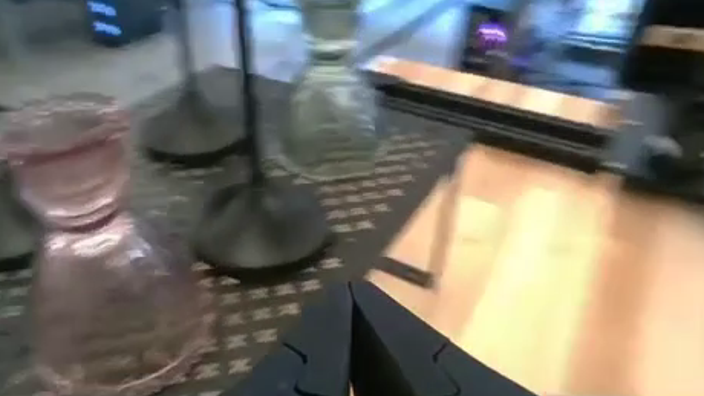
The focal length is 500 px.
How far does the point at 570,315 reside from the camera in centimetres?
39.9

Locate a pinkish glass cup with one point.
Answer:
[95, 269]

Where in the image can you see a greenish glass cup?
(329,100)

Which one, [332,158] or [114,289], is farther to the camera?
[332,158]

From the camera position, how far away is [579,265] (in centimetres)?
44.6

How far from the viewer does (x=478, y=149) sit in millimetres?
603

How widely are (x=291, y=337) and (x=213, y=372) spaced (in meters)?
0.119

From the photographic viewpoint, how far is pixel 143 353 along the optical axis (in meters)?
0.181

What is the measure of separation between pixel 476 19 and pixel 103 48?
2326 millimetres

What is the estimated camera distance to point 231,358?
18.4 centimetres

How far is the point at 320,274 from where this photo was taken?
0.731 feet

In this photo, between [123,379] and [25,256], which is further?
[25,256]

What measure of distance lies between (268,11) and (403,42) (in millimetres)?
1116

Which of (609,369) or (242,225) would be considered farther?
(609,369)

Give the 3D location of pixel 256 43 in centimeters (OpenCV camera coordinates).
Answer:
(-63.4, -101.4, 325.3)

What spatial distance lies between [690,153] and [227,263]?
0.501 m

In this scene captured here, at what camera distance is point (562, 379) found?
34.9 centimetres

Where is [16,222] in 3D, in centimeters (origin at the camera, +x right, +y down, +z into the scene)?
(-15.7, 1.1, 21.7)

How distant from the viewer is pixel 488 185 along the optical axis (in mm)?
541
